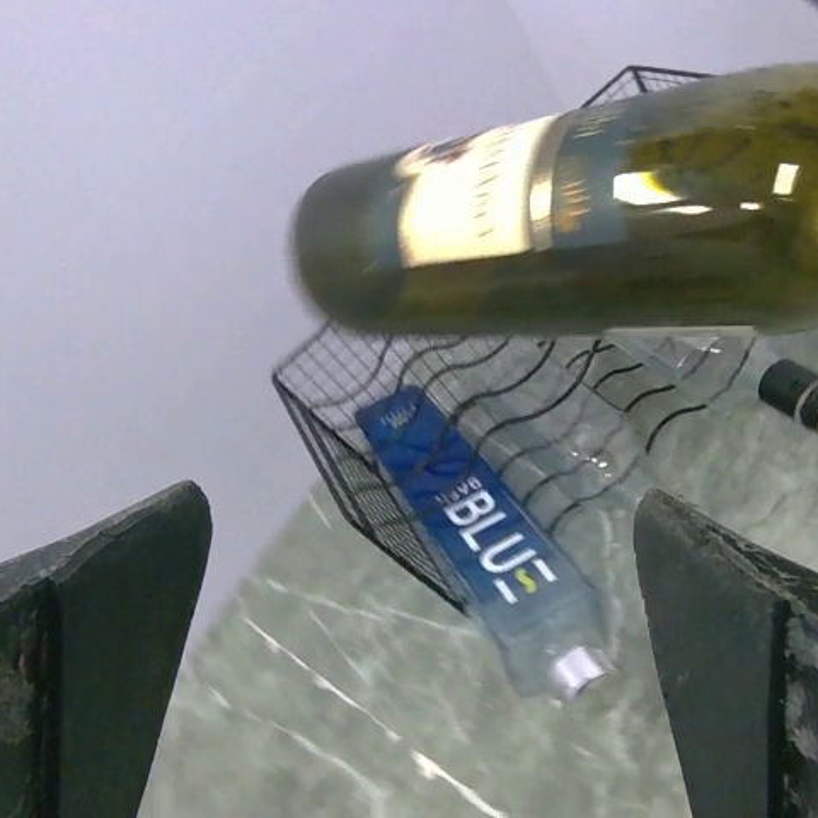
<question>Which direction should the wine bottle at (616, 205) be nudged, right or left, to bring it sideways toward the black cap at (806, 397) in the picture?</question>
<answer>right</answer>
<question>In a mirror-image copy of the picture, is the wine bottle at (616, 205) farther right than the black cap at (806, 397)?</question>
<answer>yes</answer>
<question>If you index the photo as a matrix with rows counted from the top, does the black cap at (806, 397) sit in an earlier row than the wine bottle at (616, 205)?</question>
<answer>no</answer>
